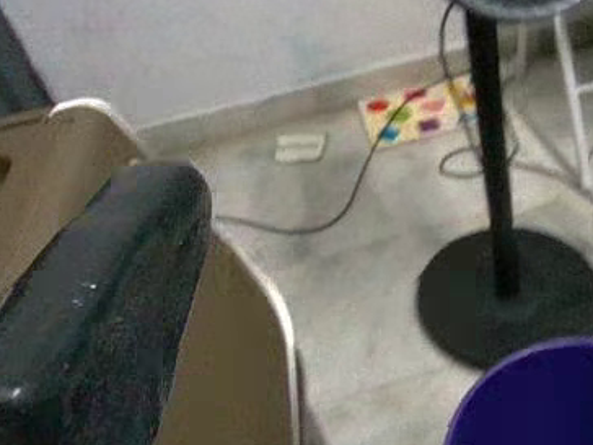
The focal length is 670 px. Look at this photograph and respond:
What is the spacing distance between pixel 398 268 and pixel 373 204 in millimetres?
175

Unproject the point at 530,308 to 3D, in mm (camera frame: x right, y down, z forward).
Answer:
(353, 132, 983)

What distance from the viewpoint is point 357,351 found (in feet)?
3.394

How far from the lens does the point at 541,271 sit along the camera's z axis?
1025mm

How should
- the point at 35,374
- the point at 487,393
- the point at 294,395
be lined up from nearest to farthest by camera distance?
the point at 35,374, the point at 294,395, the point at 487,393

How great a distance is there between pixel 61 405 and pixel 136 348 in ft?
0.049

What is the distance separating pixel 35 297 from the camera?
0.068 meters

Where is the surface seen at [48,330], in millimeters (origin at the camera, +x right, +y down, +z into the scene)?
(-22, 10, 64)

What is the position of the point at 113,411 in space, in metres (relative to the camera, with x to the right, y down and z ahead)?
(-0.018, 0.019, 0.072)

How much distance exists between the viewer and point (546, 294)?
0.993 m

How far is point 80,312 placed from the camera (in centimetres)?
6.6

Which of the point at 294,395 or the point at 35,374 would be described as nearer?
the point at 35,374

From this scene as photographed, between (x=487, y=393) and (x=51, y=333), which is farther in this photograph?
(x=487, y=393)

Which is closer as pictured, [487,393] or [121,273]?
[121,273]

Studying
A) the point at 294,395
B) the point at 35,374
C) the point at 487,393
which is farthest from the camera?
the point at 487,393

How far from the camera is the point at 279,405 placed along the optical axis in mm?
386

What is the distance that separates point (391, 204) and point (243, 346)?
2.984 feet

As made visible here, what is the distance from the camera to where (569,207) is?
1.134m

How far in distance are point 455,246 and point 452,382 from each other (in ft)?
0.808

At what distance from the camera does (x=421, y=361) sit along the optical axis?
99.4cm

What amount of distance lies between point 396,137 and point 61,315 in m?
1.364

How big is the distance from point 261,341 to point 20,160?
16.7cm

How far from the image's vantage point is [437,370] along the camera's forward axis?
976 millimetres
